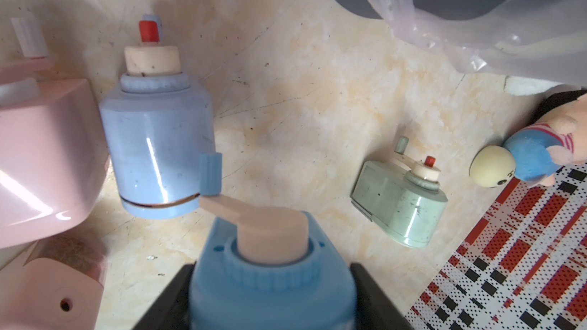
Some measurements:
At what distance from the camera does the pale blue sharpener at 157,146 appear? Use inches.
Approximately 4.5 inches
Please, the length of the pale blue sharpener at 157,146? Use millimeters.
Approximately 84 millimeters
